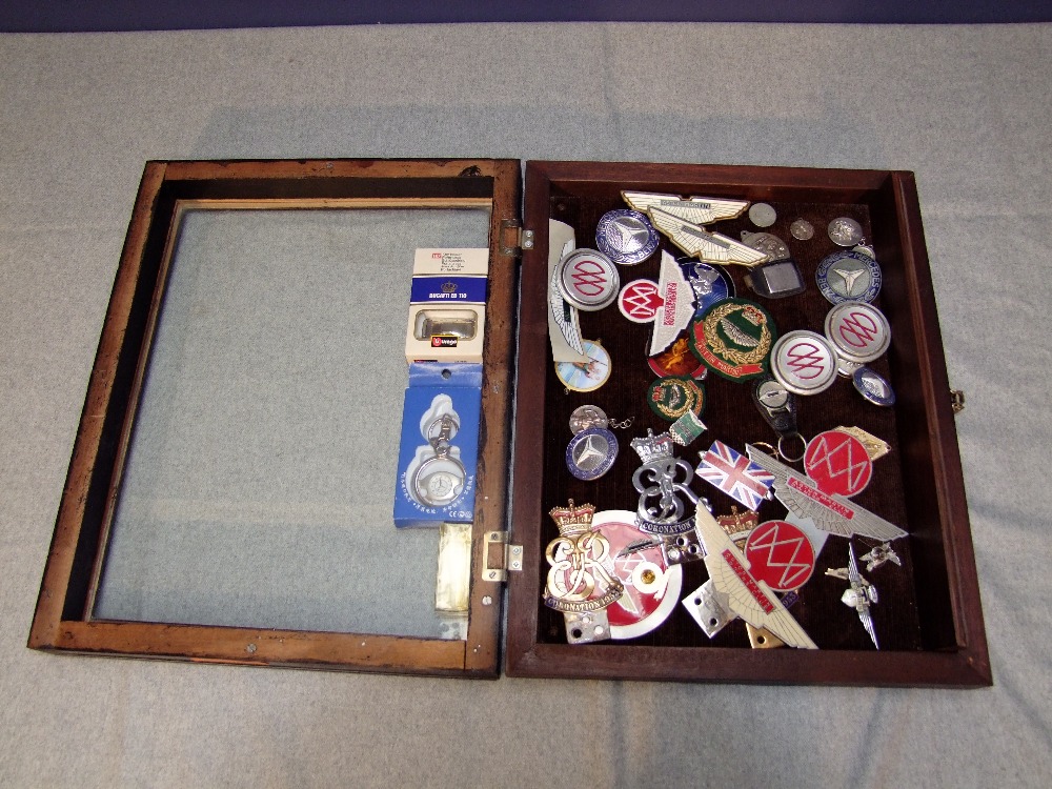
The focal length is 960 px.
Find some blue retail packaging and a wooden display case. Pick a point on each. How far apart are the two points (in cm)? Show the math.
Blue retail packaging: at (439, 444), depth ≈ 72.0 cm
Wooden display case: at (538, 469), depth ≈ 67.2 cm
Offset across the image ≈ 7.5 cm
Depth offset = 72.0 − 67.2 = 4.8 cm
Straight-line distance = √(offset across the image² + depth offset²) = √(7.5² + 4.8²) = 8.9 cm
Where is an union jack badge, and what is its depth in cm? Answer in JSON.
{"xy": [735, 474], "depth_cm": 70.6}
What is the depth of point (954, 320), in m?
0.82
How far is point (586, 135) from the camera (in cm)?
88.9
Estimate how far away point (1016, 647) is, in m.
0.72
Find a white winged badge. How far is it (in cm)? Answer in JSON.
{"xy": [823, 503], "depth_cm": 69.9}
